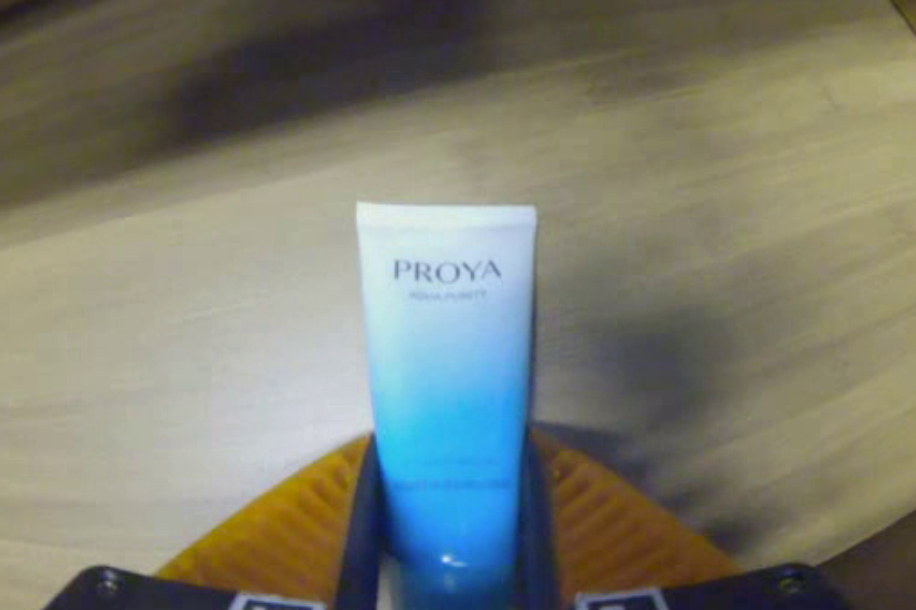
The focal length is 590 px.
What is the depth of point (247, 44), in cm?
20.0
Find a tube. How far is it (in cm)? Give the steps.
Location: (448, 254)
Edges: (373, 417), (527, 417)
Apparent span = 527 − 373 = 154 px
Actual span ≈ 3.4 cm
Depth = focal length × actual span ÷ apparent span = 590 × 3.4 ÷ 154 = 13.0 cm
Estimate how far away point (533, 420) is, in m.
0.153
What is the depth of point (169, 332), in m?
0.163
